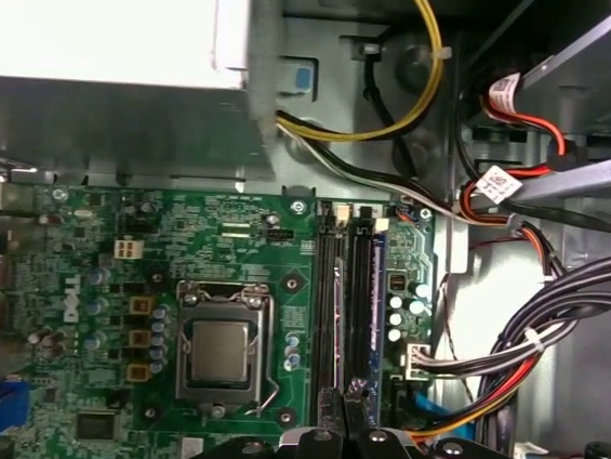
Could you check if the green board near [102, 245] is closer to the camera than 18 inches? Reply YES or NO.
YES.
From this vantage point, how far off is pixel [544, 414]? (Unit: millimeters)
~259 millimeters.
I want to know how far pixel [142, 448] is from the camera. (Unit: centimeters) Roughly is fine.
~24 centimeters.
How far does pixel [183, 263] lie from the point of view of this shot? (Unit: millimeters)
~240 millimeters.
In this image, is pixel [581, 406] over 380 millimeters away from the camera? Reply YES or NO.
NO.
